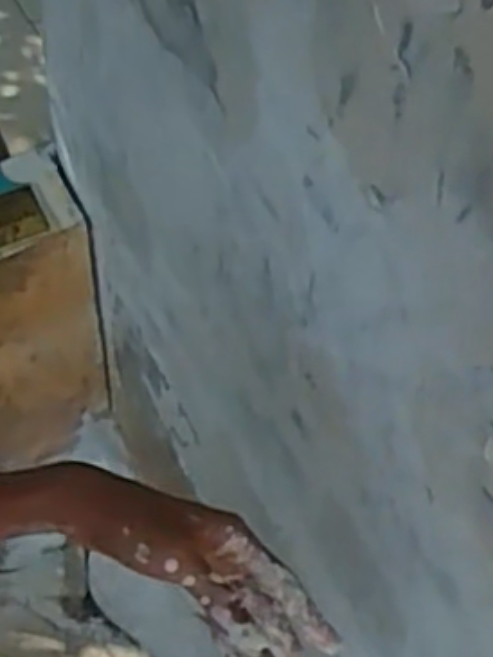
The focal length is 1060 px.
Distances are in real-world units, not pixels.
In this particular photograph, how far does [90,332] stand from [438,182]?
964 millimetres

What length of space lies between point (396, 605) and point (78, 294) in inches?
25.79

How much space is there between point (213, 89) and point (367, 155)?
189mm

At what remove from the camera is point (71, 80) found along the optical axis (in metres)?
1.080

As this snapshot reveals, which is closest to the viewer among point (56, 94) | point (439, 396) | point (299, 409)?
point (439, 396)

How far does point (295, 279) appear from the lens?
2.497 feet

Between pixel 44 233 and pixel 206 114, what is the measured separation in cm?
47.3

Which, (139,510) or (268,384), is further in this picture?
(268,384)

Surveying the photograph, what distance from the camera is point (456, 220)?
53.3cm

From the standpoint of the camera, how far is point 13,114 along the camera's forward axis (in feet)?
6.645

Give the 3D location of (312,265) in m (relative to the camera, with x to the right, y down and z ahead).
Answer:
(0.044, -0.043, 0.721)

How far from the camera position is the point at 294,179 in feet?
2.254

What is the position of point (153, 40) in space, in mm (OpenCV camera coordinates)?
(-72, -222, 814)

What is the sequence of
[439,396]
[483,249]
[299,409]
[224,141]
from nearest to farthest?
1. [483,249]
2. [439,396]
3. [224,141]
4. [299,409]

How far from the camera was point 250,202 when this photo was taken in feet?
2.511

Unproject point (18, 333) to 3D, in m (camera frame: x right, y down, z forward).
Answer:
(-0.295, 0.007, 1.360)

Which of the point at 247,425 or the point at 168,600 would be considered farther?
the point at 168,600

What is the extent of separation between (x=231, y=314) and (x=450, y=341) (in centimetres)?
36.5

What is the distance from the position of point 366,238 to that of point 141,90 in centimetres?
33.5

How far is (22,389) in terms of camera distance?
145.6cm

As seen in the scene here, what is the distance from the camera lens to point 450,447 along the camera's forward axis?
0.646 m

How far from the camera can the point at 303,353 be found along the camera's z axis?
0.814 metres

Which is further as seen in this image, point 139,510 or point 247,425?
point 247,425
